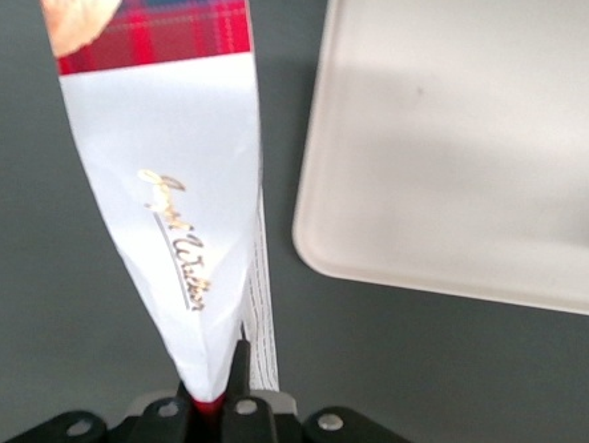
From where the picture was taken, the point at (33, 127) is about 348mm away.
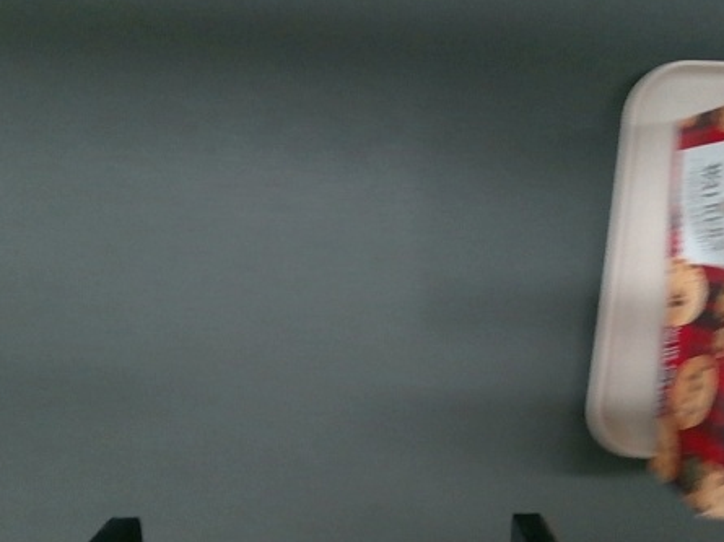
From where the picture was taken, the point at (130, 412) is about 492mm away.
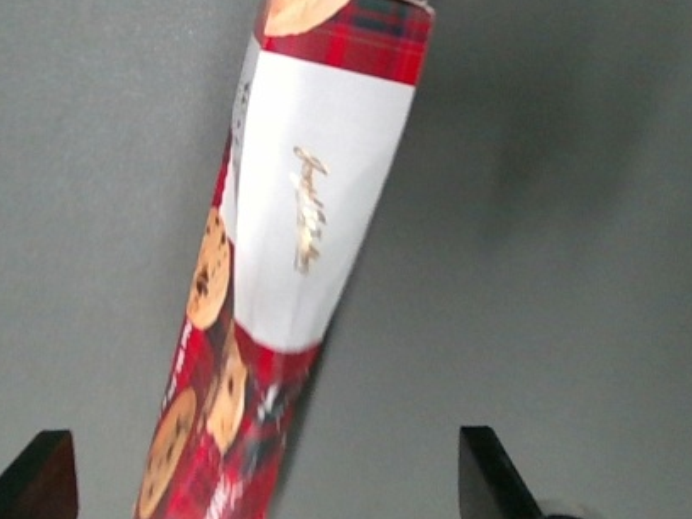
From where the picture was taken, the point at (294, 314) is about 183mm away.
